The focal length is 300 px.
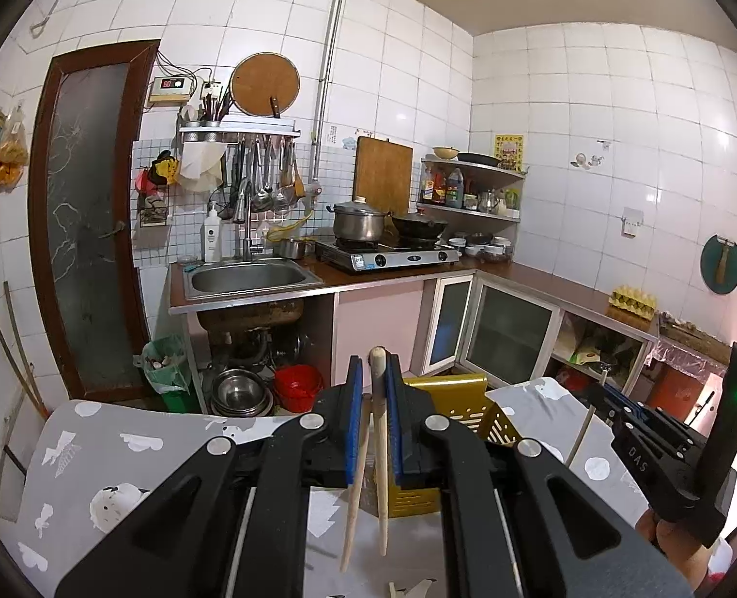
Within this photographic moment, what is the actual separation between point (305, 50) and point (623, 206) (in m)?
2.032

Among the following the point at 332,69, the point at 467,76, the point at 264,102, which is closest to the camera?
the point at 264,102

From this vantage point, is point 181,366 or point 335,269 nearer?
point 181,366

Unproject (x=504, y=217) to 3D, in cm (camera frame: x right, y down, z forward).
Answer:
(90.6, -54.1, 180.1)

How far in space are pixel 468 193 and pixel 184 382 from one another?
200.6 cm

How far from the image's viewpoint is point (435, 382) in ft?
1.045

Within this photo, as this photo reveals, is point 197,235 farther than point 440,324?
No

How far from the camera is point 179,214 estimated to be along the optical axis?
114.5 centimetres

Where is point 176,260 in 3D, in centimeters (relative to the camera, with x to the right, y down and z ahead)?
(-91.2, -17.9, 120.6)

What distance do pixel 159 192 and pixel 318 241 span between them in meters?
0.818

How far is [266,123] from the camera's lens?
1.188m

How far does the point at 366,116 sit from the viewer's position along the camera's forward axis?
60.03 inches

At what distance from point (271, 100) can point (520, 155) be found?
166.6 cm

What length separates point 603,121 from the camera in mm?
1187

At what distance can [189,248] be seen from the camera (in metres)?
1.225

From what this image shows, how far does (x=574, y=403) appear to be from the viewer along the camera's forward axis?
496 mm

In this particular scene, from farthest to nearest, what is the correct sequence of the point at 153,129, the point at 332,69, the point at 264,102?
the point at 332,69 → the point at 264,102 → the point at 153,129

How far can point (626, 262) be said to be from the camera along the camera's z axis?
1.292 meters

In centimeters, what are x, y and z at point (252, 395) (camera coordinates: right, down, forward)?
(-49.8, 41.6, 117.3)

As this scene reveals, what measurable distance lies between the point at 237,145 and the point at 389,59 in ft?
3.725

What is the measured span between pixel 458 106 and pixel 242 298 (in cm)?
210.9

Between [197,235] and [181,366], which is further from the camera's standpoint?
[197,235]

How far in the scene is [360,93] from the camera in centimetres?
144.4
